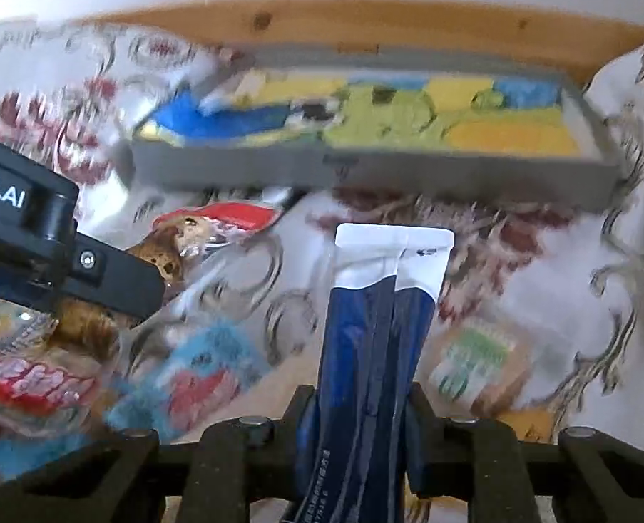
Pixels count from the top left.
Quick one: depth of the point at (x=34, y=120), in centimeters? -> Close to 41.9 centimeters.
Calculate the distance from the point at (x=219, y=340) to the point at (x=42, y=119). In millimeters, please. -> They're about 298 millimeters apart.
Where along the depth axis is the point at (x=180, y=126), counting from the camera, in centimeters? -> I'd say 43.9 centimeters.
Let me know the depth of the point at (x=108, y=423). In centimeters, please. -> 23.0 centimeters from the camera.
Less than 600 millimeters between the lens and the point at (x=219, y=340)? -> Yes
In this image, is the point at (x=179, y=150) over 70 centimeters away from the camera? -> No
